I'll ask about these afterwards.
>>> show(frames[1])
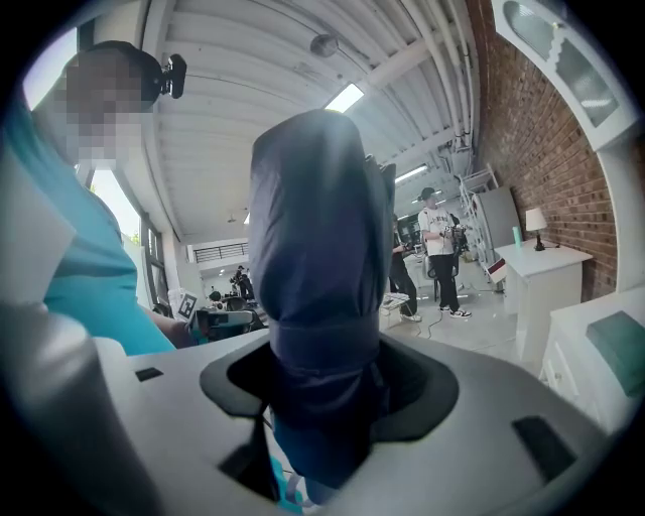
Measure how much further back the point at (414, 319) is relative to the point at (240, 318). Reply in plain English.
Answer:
Depth difference is 1.674 m.
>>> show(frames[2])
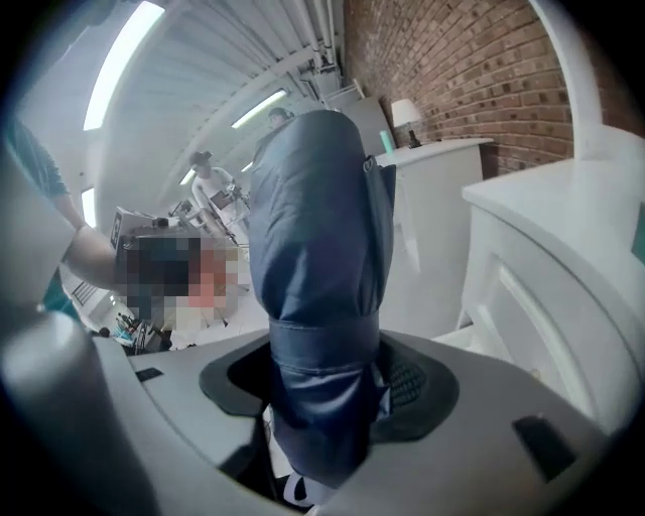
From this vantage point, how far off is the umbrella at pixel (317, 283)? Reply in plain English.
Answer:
About 0.071 m from the camera.
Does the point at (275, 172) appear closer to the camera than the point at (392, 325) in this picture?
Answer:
yep
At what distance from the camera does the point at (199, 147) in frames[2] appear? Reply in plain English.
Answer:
Maybe 2.316 m.
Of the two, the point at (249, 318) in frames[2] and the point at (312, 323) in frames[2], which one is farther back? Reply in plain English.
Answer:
the point at (249, 318) in frames[2]
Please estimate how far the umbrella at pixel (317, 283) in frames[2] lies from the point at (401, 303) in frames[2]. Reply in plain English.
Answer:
Around 0.995 m, point to point.
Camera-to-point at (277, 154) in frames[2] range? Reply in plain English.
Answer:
Close to 0.069 m.
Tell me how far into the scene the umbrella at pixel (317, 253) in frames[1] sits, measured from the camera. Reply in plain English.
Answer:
About 0.072 m from the camera.
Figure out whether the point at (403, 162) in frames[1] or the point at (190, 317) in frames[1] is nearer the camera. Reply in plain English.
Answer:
Pretty sure it's the point at (190, 317) in frames[1].
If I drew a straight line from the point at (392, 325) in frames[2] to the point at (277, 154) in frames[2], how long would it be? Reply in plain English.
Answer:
0.974 m or so.
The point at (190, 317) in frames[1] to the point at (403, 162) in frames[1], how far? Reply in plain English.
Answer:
Straight line: 3.775 m.
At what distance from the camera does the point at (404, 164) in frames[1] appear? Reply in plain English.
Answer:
2.849 m from the camera.
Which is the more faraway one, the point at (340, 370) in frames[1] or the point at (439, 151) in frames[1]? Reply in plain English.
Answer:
The point at (439, 151) in frames[1] lies farther out.
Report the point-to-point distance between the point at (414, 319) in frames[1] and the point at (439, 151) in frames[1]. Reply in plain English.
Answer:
Just about 3.646 m.
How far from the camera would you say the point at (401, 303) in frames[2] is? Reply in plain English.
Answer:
Looks like 0.892 m.
